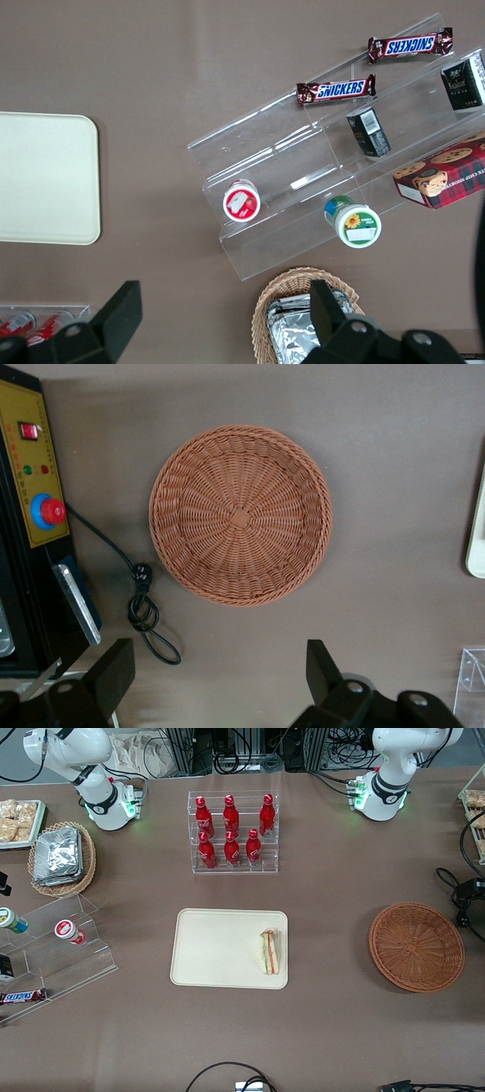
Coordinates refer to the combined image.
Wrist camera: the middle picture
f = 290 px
Determine the vertical component, in the gripper camera image, of the round reddish-brown wicker basket at (241, 515)'s offset from the gripper's pointing line. [m] Tell me briefly. -> Should be 0.053 m up.
How far is the round reddish-brown wicker basket at (241, 515) laterally from where the fingertips are? [m] Tell me briefly. -> 0.009 m right or so.
How far forward, along the gripper's axis, is the round reddish-brown wicker basket at (241, 515) from the tips of the jaws? [m] Tell me briefly. -> Estimated 0.353 m.
